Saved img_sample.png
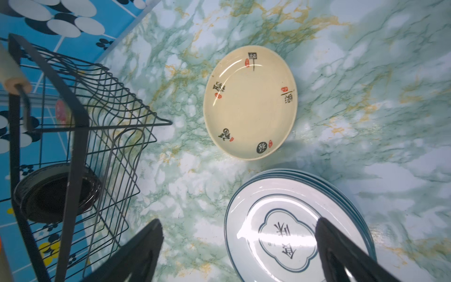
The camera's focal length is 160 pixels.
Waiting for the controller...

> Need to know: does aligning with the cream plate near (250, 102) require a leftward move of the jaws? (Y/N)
N
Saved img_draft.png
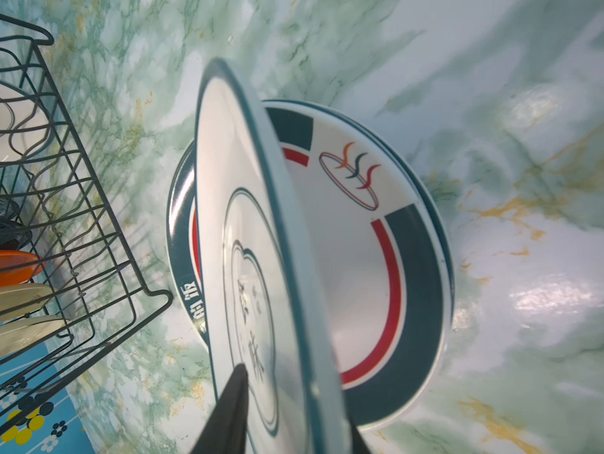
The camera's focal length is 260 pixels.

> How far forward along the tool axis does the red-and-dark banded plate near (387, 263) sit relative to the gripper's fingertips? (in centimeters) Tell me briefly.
That'd be 3.9 cm.
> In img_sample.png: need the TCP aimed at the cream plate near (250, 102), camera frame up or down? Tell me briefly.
Go up.
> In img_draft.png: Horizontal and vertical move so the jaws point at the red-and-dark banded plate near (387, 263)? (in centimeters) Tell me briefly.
Shift it 5.2 cm right and 1.9 cm up.
